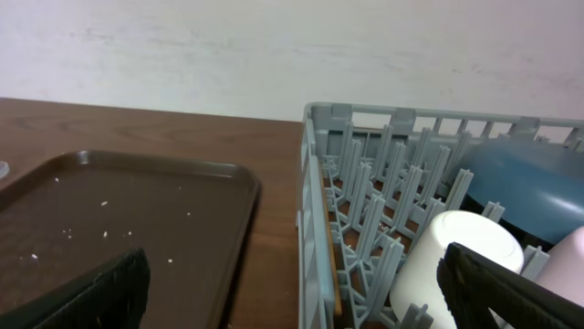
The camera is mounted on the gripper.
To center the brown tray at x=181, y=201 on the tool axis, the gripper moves 14 centimeters to the left and 13 centimeters down.
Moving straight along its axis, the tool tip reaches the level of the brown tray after 25 centimeters.
